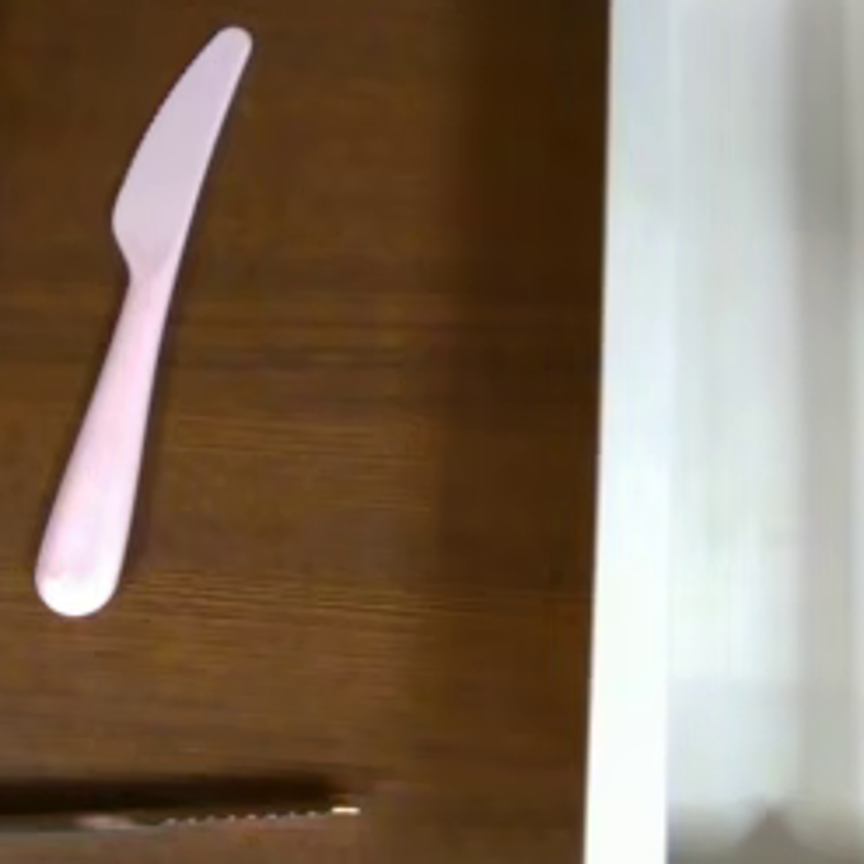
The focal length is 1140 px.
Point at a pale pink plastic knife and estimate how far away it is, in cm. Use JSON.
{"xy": [85, 540], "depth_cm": 29.9}
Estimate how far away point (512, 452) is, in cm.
31.1
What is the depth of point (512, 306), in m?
0.319
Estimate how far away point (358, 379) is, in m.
0.314
